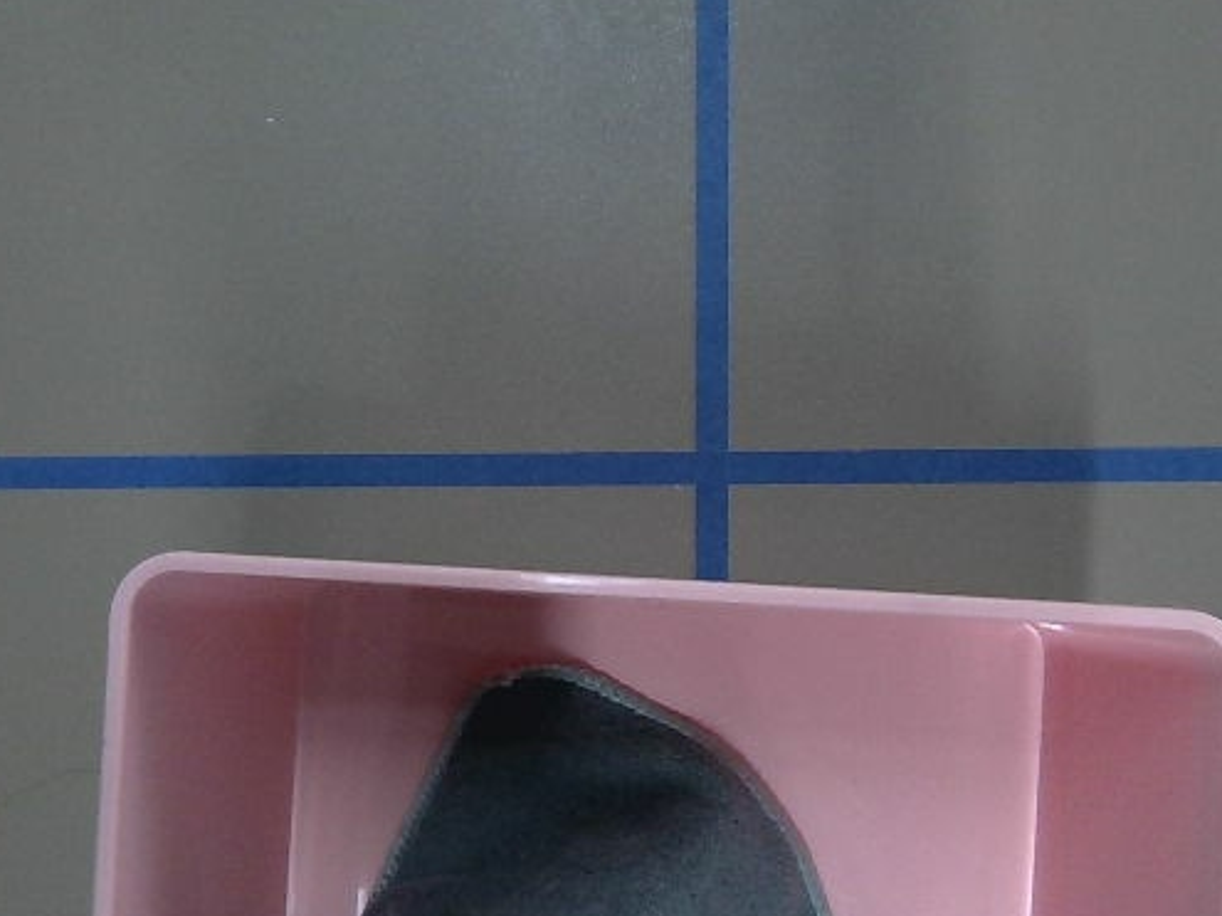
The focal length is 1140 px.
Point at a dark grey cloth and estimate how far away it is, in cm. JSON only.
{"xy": [603, 897], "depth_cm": 30.8}
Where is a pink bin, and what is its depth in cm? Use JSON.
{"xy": [203, 845], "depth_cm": 29.6}
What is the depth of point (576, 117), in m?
0.350
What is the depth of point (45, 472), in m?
0.361
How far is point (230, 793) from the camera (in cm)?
30.9
